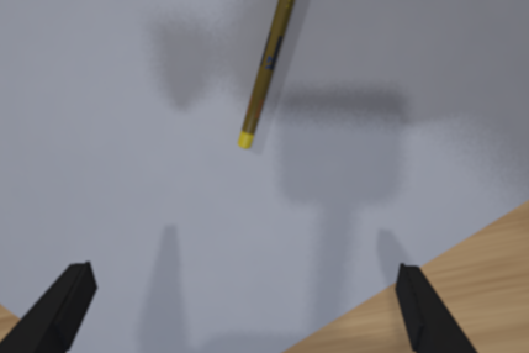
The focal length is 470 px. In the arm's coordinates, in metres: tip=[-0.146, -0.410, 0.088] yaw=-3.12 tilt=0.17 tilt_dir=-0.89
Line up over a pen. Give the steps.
Pen: at (265, 72)
Spot straight below the gripper: (279, 161)
Gap right in the image ~ -0.006 m
Gap up in the image ~ 0.048 m
Image right, in the arm's axes = (cos(yaw), sin(yaw)) = (cos(-3.12), sin(-3.12)) = (-1.000, -0.022)
Image up, in the arm's axes = (-sin(yaw), cos(yaw)) = (0.022, -1.000)
Move = gap right * image right + gap up * image up = -0.006 * (-1.000, -0.022) + 0.048 * (0.022, -1.000) = (0.007, -0.048) m
Goal = tip + move = (-0.146, -0.410) + (0.007, -0.048) = (-0.139, -0.458) m
Distance to move = sqrt(0.007**2 + (-0.048)**2) = 0.049 m
Lined up before the move (within 0.02 m)? 0.049 >= 0.02, so no
